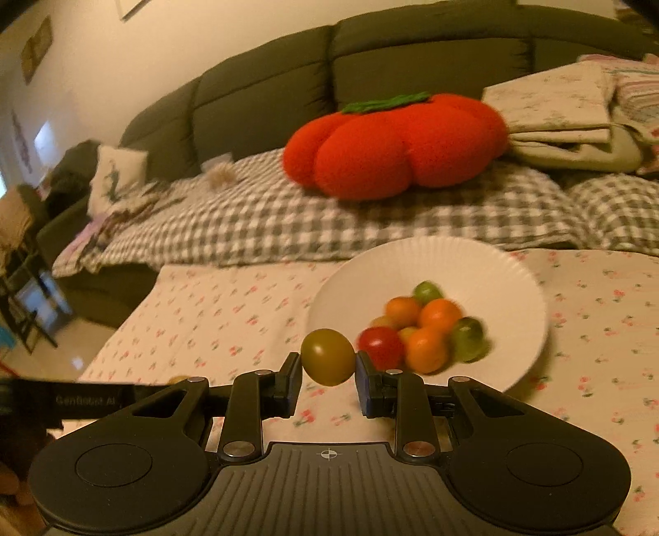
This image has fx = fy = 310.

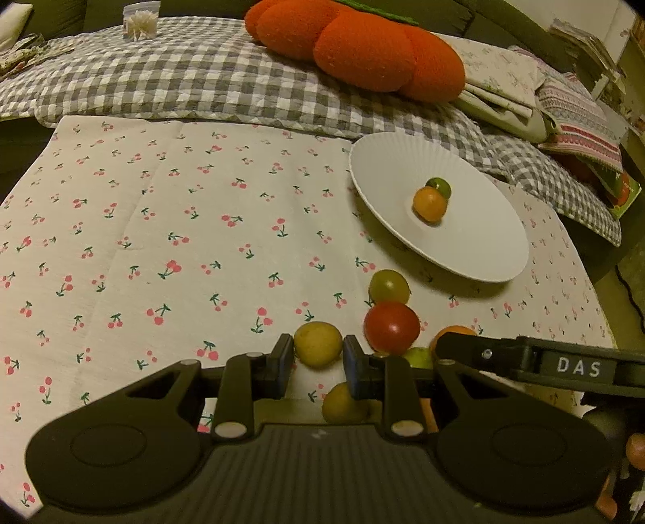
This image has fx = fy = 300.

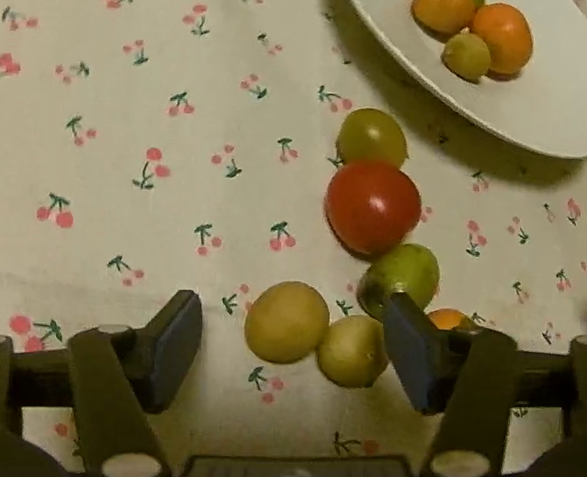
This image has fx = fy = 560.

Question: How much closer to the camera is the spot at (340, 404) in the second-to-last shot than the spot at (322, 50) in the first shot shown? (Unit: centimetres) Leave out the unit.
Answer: 60

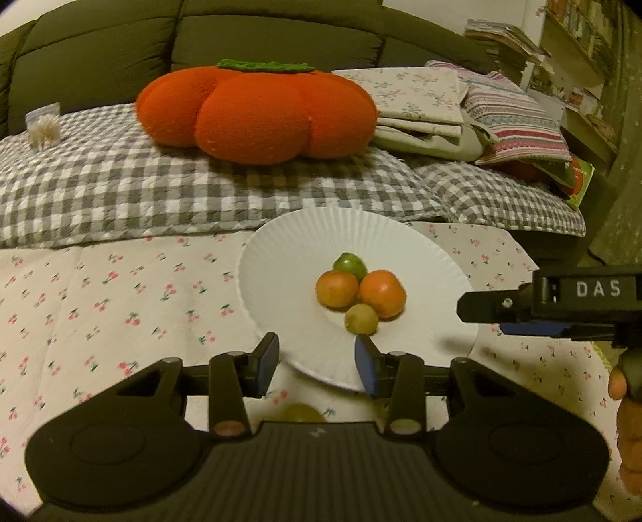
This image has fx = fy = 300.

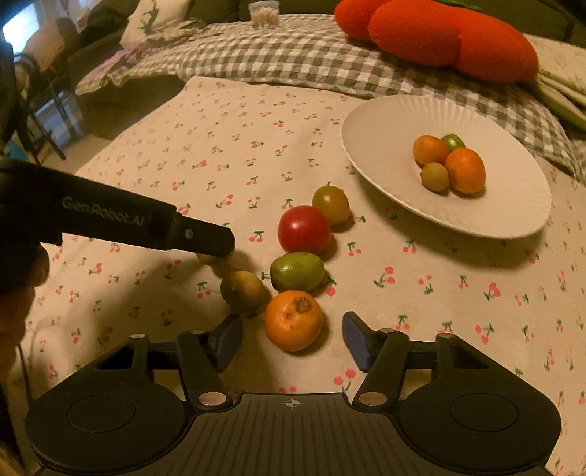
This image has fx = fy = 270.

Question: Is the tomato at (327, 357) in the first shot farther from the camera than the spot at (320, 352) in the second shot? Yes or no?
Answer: No

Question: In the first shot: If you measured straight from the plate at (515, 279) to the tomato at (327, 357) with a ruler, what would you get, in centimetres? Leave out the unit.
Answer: 21

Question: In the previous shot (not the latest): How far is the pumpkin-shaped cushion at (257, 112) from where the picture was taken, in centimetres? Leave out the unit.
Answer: 28

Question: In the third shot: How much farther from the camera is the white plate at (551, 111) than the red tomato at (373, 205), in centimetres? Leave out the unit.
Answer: 9

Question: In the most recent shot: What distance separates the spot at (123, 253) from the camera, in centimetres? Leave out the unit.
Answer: 22

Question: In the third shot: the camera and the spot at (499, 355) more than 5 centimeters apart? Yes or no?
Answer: Yes

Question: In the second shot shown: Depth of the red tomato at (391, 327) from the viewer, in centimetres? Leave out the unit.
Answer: 19

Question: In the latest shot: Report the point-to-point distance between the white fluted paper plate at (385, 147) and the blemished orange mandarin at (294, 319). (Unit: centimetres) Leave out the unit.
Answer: 19

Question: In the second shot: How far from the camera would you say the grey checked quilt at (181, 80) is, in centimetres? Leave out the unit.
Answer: 29

